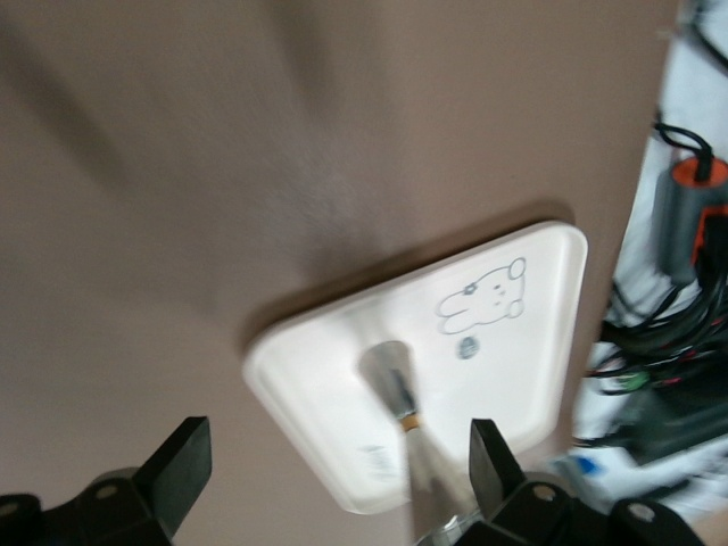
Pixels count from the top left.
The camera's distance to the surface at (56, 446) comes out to 10 in.
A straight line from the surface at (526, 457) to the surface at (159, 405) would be 16 in long.
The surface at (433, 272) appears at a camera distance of 10 in.
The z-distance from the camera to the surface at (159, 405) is 11 in.
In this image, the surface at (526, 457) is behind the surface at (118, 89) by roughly 14 in.
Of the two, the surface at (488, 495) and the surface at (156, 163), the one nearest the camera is the surface at (488, 495).
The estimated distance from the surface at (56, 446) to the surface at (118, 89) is 9 in.
